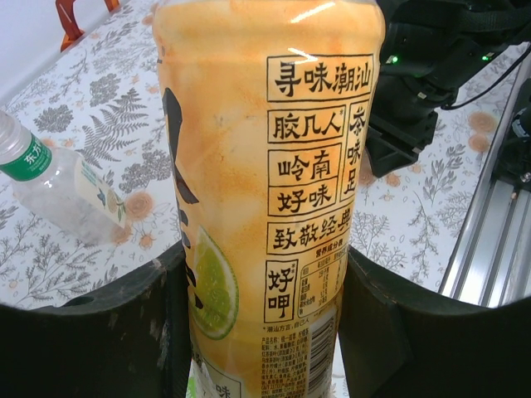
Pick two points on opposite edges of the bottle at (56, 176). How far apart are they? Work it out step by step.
Real size ~ 7.2 cm
Endpoints: (35, 213), (72, 151)
Size in the image = sqrt((72 - 35)**2 + (213 - 151)**2) = 72 px
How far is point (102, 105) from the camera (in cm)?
52.4
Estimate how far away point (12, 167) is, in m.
0.271
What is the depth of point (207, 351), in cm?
9.3
